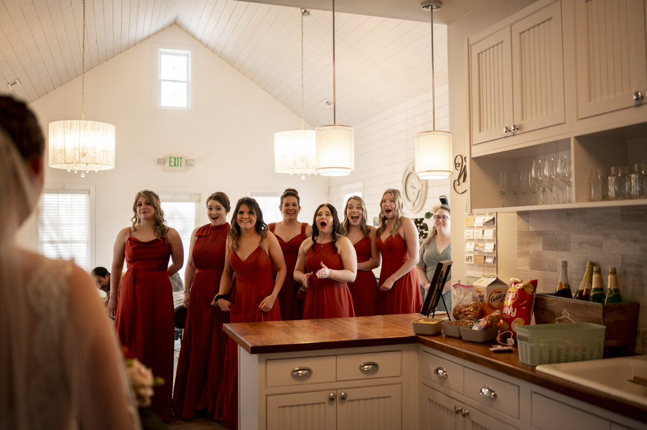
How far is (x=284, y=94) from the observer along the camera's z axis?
29.6 ft

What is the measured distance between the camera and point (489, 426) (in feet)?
7.32

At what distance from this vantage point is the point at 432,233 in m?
5.16

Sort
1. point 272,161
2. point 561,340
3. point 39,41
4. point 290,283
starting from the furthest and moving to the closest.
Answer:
point 272,161 → point 39,41 → point 290,283 → point 561,340

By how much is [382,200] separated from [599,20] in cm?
251

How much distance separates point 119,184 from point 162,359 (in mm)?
5157

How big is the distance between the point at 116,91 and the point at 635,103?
799 centimetres

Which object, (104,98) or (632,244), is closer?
(632,244)

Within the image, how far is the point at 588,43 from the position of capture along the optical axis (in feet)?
7.16

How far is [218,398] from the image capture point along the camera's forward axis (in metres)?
3.92

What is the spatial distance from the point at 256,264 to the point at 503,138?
185 centimetres

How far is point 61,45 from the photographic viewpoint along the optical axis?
6711mm

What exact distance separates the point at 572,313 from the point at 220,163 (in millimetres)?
7344

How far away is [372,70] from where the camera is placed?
22.3 ft

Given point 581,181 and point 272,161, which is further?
point 272,161

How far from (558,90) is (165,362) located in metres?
3.15

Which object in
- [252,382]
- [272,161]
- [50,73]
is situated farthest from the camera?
[272,161]

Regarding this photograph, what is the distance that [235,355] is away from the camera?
3818mm

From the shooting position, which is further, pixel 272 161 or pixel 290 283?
pixel 272 161

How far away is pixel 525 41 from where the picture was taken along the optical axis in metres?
2.56

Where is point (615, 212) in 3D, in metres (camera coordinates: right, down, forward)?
(1.27, -0.01, 2.37)

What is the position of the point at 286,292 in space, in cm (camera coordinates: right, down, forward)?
(-29, 61, 428)

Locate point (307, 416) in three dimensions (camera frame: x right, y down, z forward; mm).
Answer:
(-73, 926, 2490)
